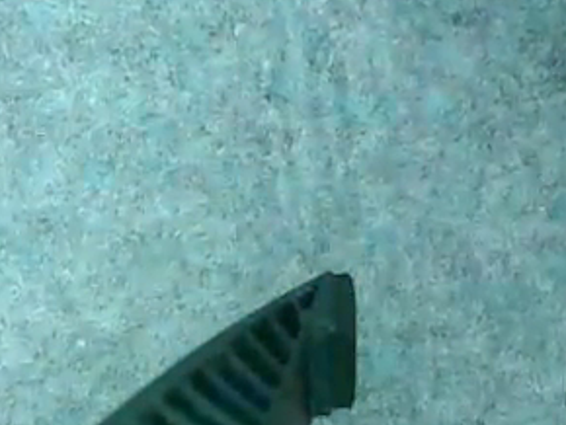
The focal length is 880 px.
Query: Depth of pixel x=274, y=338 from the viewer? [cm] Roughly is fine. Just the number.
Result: 12
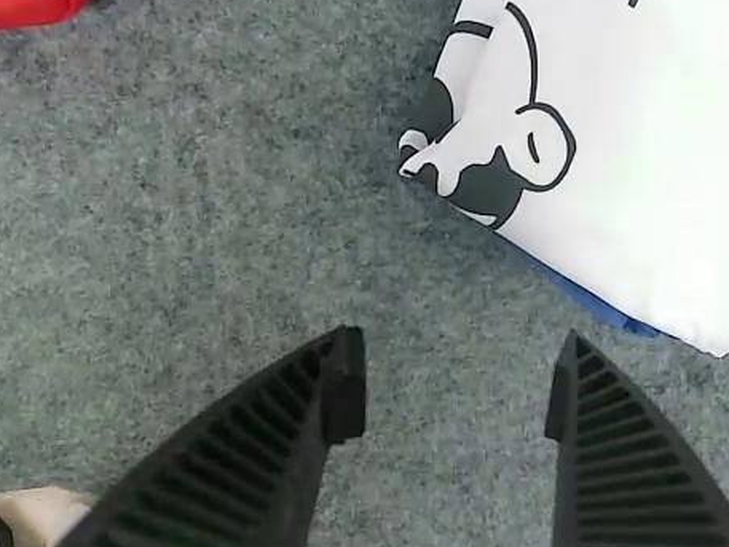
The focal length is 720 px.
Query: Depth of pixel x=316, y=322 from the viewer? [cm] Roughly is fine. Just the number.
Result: 27
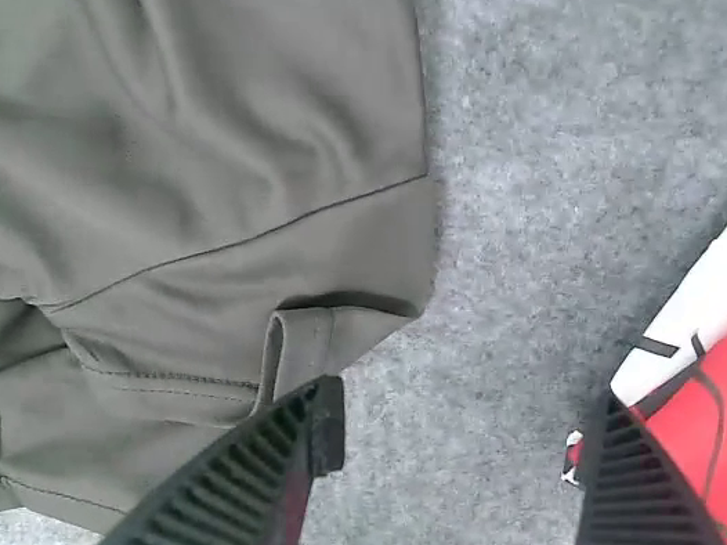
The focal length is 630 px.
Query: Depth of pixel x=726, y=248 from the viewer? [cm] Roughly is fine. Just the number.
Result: 20
